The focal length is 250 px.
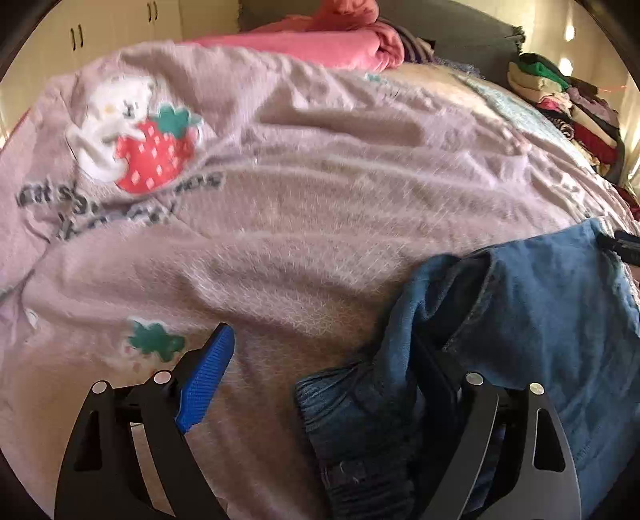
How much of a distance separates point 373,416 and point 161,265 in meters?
0.133

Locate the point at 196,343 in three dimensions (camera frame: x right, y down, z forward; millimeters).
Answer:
(-61, 40, 109)

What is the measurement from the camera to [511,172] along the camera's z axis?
0.191 meters

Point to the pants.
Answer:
(541, 321)

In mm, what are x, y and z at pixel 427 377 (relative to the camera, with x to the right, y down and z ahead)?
(41, 42, 78)

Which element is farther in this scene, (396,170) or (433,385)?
(396,170)

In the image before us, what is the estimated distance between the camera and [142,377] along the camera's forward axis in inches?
3.77

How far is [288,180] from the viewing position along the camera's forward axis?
0.165 m

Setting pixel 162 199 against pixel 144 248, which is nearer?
pixel 144 248

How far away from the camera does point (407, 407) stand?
0.255 feet

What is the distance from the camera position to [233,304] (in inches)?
4.56

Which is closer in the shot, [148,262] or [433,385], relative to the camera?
[433,385]

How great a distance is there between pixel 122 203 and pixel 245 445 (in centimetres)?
18.7

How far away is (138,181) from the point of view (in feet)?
0.486

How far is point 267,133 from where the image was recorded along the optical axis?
0.202 meters

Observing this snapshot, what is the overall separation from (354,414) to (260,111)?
0.262 metres

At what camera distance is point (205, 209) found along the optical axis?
153 millimetres

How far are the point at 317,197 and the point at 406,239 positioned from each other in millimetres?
62
